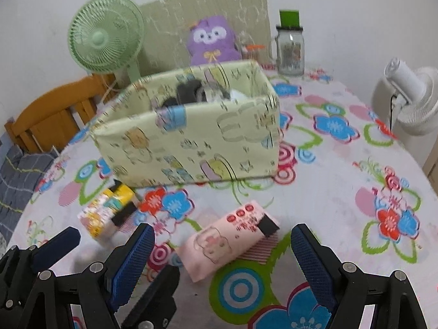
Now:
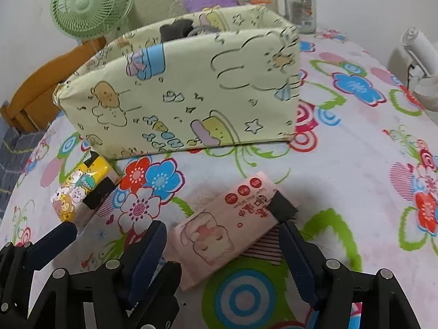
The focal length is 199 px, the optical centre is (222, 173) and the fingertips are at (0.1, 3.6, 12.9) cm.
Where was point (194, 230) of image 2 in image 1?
[204, 239]
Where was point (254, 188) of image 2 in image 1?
[248, 211]
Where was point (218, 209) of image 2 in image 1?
[221, 226]
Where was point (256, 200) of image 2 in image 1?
[249, 220]
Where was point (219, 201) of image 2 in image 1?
[222, 220]
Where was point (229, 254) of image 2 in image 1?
[229, 257]
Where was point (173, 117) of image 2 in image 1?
[186, 158]
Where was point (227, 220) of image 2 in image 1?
[228, 233]
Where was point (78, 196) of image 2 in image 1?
[107, 215]
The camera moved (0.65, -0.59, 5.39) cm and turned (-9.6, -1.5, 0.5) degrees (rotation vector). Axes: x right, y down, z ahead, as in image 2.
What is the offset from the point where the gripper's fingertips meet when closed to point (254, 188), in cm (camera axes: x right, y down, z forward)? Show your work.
Match in image 1: (248, 211)
Lens distortion: small
Corrected for the turn = (248, 211) rotated by (9.6, 1.5, -0.5) degrees = (253, 177)
Shift in y = 177 - 188 = -11 px
Pixels from centre = 177 - 173 = 4 px
Depth = (focal length × move down - pixels from centre × move ahead) / shift = (199 × (-0.59) - 4 × 5.39) / (-11) = (-117.41 - 21.56) / (-11) = -138.97 / (-11) = 12.6 cm
Right of the camera = (x - centre x) × depth / focal length = (254 - 222) × 12.6 / 199 = 2.0 cm
Down from the camera = (y - centre y) × depth / focal length = (188 - 173) × 12.6 / 199 = 0.9 cm
From the fingertips = (right, down, depth) - fingertips = (2.0, 0.9, 12.6) - (0.1, 3.6, 12.9) = (1.9, -2.7, -0.3) cm
Between the fingers? no
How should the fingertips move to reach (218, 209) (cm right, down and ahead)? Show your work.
Match in image 1: (221, 226)
Lens distortion: small
Corrected for the turn = (221, 226) rotated by (9.6, 1.5, -0.5) degrees = (226, 191)
Shift in y = 191 - 209 = -18 px
Pixels from centre = 191 - 173 = 18 px
Depth = (focal length × move down - pixels from centre × move ahead) / shift = (199 × (-0.59) - 18 × 5.39) / (-18) = (-117.41 - 97.02) / (-18) = -214.43 / (-18) = 11.9 cm
Right of the camera = (x - centre x) × depth / focal length = (218 - 222) × 11.9 / 199 = -0.2 cm
Down from the camera = (y - centre y) × depth / focal length = (209 - 173) × 11.9 / 199 = 2.2 cm
From the fingertips = (right, down, depth) - fingertips = (-0.2, 2.2, 11.9) - (0.1, 3.6, 12.9) = (-0.3, -1.4, -1.0) cm
Between the fingers? maybe
